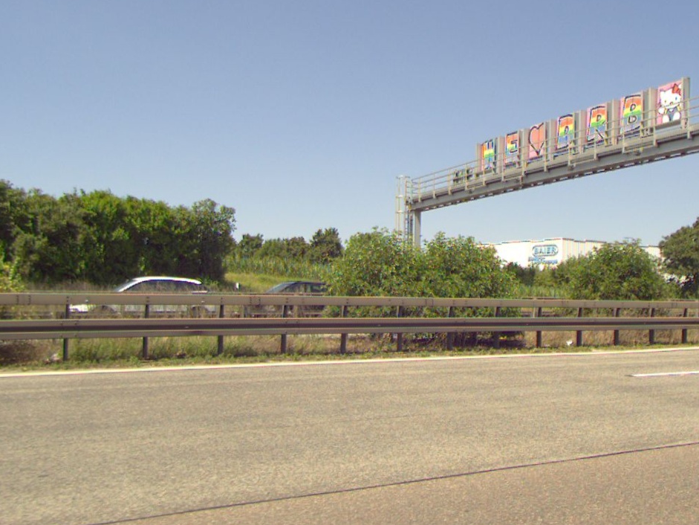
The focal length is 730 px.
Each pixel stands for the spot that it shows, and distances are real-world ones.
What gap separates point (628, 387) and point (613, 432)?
3562 millimetres

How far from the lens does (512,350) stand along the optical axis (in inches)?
607

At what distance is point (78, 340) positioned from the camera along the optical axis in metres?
13.2

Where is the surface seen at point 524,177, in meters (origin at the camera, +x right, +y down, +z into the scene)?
(8.24, -3.84, 34.13)

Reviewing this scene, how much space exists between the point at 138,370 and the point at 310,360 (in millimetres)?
3103

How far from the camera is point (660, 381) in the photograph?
35.6 ft

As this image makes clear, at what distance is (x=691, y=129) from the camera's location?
84.7ft

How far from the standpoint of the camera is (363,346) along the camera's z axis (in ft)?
49.6

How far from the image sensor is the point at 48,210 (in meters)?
33.6

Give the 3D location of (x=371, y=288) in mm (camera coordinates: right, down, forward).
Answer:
(514, 581, 16946)

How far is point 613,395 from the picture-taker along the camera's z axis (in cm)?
940

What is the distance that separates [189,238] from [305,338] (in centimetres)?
2357

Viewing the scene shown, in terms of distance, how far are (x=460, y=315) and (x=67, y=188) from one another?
25.6m

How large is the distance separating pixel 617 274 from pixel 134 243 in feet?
80.5

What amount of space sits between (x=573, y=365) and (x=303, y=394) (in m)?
5.83

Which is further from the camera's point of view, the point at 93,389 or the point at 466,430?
the point at 93,389

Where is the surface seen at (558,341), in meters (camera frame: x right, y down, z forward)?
(5.21, 1.88, 17.89)

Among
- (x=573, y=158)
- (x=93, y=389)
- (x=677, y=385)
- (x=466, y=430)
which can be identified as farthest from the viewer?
(x=573, y=158)

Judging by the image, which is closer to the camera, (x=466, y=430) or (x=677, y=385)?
(x=466, y=430)

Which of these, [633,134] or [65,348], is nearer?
[65,348]

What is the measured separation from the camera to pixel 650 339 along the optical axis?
18.6 m

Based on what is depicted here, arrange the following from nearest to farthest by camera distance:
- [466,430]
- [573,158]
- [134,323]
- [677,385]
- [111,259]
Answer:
[466,430] → [677,385] → [134,323] → [573,158] → [111,259]

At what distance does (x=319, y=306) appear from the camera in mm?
17641
